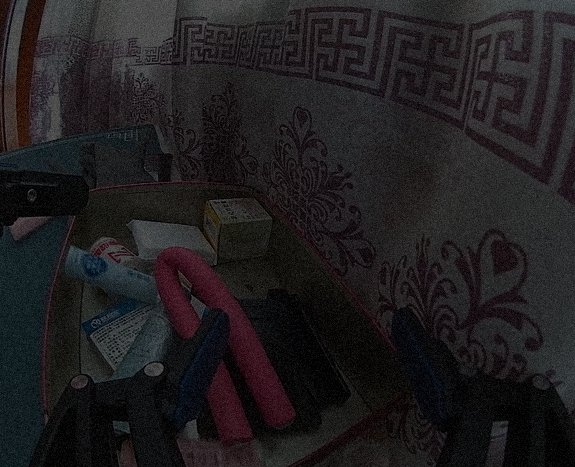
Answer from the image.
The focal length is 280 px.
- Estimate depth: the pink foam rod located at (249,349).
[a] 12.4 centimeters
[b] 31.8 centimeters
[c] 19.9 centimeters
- [a] 12.4 centimeters
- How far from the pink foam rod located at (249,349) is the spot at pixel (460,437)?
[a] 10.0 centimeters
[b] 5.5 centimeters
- [a] 10.0 centimeters
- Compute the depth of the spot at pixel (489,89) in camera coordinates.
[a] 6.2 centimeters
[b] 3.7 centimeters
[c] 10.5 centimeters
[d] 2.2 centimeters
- [a] 6.2 centimeters
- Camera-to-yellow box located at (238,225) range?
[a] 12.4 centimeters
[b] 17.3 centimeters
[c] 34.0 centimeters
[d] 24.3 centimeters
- [d] 24.3 centimeters
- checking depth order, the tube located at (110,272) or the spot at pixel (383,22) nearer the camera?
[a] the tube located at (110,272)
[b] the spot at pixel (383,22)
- [b] the spot at pixel (383,22)
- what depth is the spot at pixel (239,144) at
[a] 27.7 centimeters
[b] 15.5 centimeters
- [a] 27.7 centimeters
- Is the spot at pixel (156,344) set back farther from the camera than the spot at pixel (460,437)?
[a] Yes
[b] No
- [a] Yes
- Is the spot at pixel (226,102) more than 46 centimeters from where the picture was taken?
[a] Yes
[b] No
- [b] No
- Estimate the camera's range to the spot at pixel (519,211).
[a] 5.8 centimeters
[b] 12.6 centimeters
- [a] 5.8 centimeters
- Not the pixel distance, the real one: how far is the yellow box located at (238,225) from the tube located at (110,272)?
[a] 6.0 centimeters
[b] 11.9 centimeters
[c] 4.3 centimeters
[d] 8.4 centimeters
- [b] 11.9 centimeters
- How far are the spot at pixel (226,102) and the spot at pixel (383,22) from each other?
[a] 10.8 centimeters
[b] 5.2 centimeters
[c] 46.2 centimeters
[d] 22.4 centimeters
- [d] 22.4 centimeters
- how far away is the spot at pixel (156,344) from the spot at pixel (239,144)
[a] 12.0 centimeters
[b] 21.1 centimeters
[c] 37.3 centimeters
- [b] 21.1 centimeters
